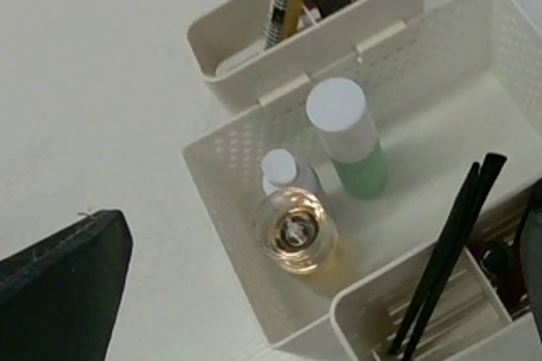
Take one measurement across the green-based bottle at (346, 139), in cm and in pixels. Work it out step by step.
Real span ≈ 3.0 cm
Edges: (325, 151), (375, 125)
Apparent span = √((375 - 325)² + (151 - 125)²) = 56 px
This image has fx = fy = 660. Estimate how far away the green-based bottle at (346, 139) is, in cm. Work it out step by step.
Depth = focal length · real span / apparent span = 660 · 3.0 / 56 = 35.4 cm
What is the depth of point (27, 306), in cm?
10.1
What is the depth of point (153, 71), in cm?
49.5
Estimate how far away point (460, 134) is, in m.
0.432
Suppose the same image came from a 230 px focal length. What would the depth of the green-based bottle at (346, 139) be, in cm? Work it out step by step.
Depth = focal length · real span / apparent span = 230 · 3.0 / 56 = 12.3 cm
